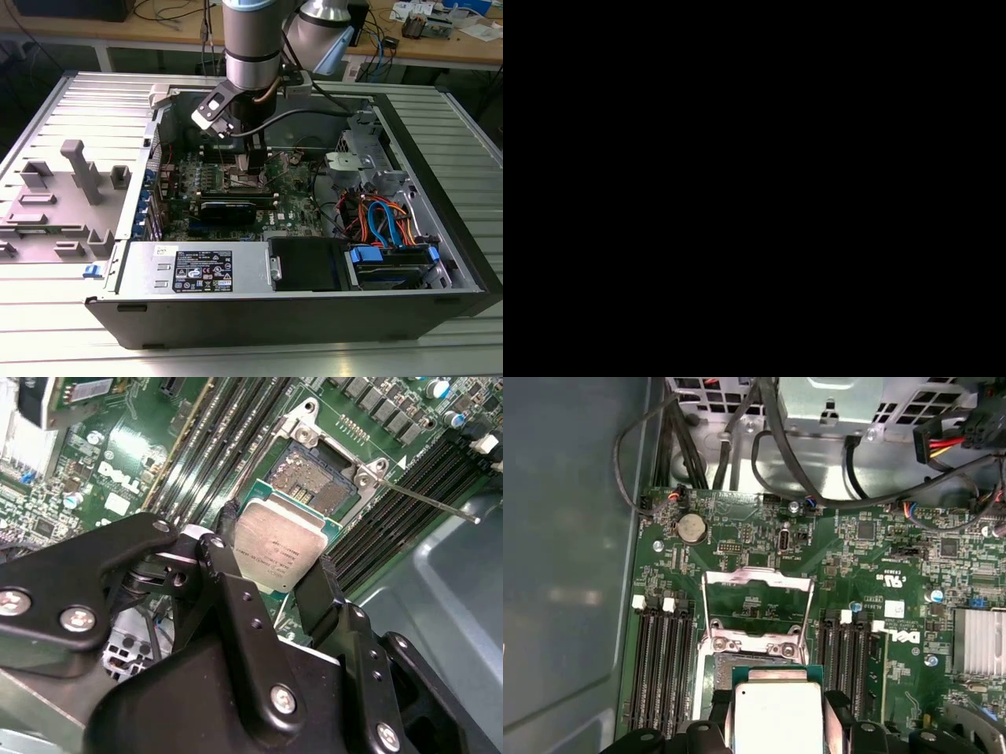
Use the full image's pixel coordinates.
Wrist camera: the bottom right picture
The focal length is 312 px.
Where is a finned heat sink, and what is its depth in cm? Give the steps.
Pixel: (979, 641)
Edges: (979, 609), (979, 675)
Span in pixels = 675 − 609 = 66 px
Actual span ≈ 4.2 cm
Depth = focal length × actual span / span in pixels = 312 × 4.2 / 66 = 19.9 cm
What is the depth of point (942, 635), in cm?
21.1
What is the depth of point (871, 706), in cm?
19.1
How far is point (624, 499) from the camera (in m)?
0.20
